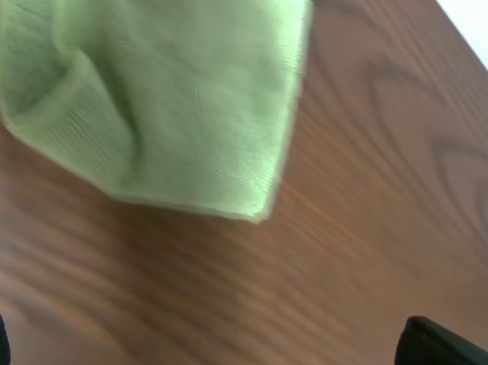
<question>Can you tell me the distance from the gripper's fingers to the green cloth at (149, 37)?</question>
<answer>16.6 cm</answer>
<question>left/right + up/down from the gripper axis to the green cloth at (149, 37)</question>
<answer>left: 2.4 cm, up: 4.5 cm</answer>
